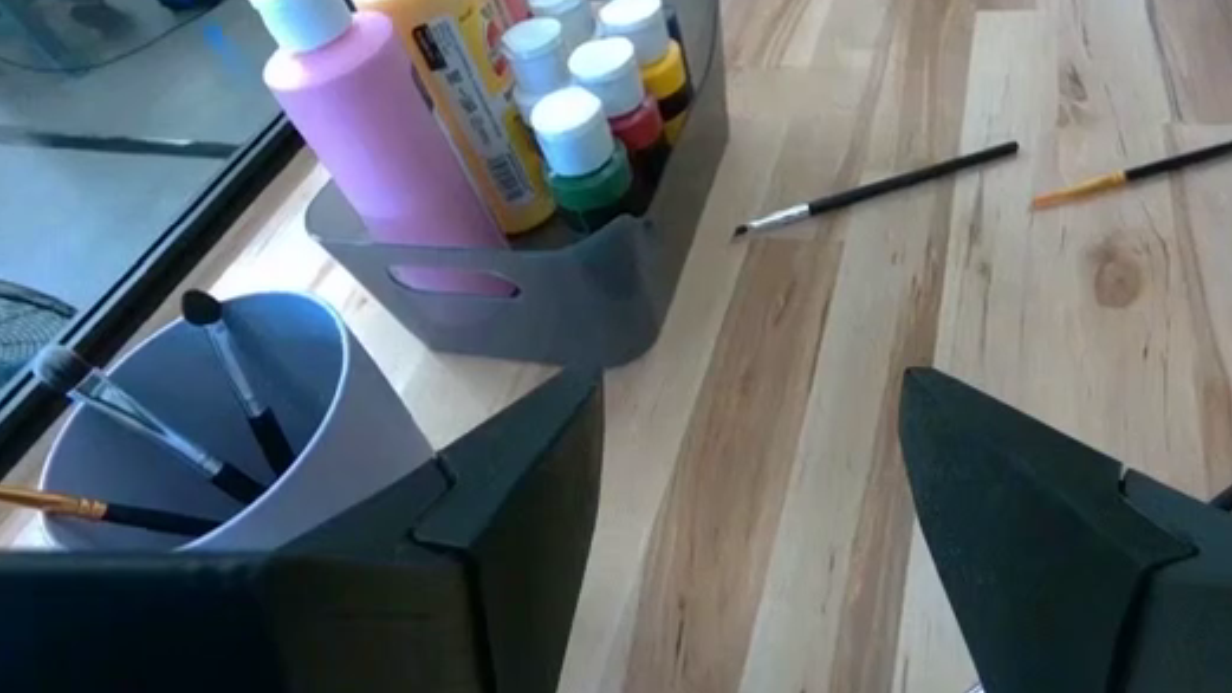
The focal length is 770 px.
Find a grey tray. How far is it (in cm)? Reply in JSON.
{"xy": [585, 311], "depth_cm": 29.5}
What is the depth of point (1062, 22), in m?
0.423
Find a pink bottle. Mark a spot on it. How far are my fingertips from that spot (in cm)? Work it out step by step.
Where the fingertips would meet: pixel (752, 412), depth: about 11.0 cm
Pink bottle: pixel (341, 83), depth: about 26.2 cm
Ahead = object depth - fingertip depth = 26.2 - 11.0 = 15.2 cm
Right of the fingertips: about -12.7 cm
Down from the fingertips: about -8.6 cm
Total distance = sqrt(ahead^2 + right^2 + down^2) = sqrt(15.2^2 + (-12.7)^2 + (-8.6)^2) = 21.6 cm
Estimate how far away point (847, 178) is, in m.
0.376
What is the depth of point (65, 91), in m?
2.865
